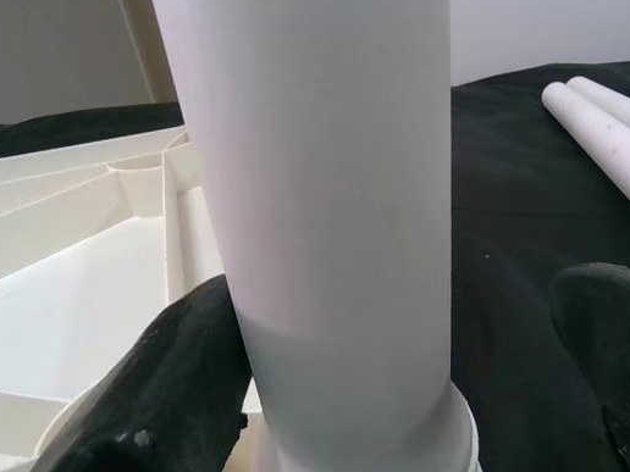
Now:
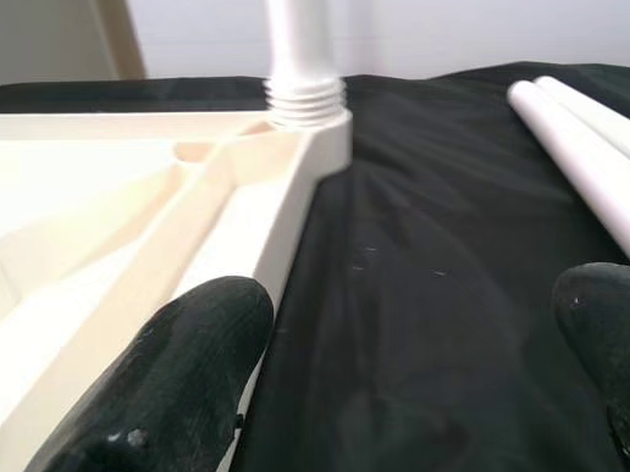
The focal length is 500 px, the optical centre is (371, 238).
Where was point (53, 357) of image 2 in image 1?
hidden
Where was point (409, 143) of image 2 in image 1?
hidden
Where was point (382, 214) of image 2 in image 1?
hidden
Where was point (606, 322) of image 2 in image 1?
on the gripper
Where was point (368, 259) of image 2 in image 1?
hidden
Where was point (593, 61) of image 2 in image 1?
[625, 59]
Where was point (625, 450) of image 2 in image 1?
on the gripper
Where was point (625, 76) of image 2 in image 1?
out of view
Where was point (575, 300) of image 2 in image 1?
on the gripper
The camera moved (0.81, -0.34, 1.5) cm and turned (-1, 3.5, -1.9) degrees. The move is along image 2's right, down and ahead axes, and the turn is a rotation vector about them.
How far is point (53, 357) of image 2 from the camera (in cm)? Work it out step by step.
In image 1: hidden, so can't triangulate
Depth ≈ 14.4 cm
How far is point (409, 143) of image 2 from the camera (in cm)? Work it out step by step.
In image 1: hidden, so can't triangulate
Depth ≈ 39.0 cm
